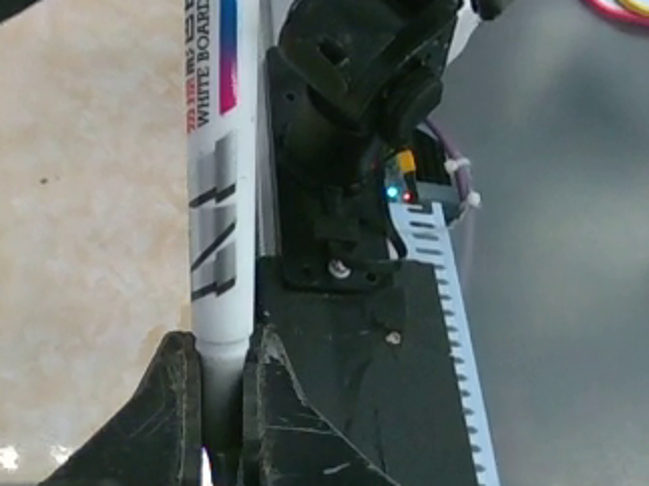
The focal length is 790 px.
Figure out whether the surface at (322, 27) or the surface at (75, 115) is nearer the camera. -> surface at (322, 27)
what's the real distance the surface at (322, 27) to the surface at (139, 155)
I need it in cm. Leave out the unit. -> 15.1
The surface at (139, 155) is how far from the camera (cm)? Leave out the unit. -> 48.8
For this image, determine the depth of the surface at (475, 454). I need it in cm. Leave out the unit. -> 44.4
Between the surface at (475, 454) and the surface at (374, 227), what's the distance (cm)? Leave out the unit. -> 14.7
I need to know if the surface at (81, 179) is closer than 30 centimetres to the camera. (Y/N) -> N.
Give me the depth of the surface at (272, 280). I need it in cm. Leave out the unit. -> 46.5
